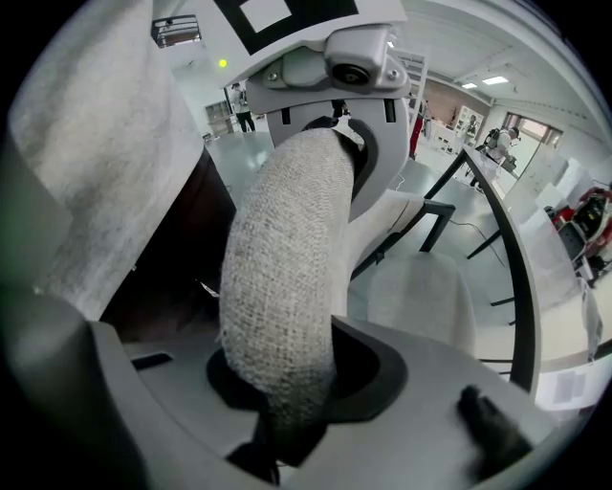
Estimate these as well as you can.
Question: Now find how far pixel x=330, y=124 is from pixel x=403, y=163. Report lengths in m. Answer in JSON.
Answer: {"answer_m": 0.07}

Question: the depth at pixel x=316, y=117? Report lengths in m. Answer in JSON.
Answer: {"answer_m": 0.10}

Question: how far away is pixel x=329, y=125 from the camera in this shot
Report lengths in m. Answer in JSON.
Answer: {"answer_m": 0.10}

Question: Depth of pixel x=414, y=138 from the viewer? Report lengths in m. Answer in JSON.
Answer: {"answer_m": 1.80}

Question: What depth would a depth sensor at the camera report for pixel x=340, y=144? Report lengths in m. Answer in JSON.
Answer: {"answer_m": 0.11}

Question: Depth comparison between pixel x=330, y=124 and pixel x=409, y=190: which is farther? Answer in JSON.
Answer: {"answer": "pixel x=409, y=190"}

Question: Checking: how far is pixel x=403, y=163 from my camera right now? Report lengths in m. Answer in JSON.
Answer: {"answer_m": 0.10}

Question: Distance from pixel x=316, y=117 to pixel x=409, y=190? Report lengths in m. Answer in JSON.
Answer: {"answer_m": 1.81}

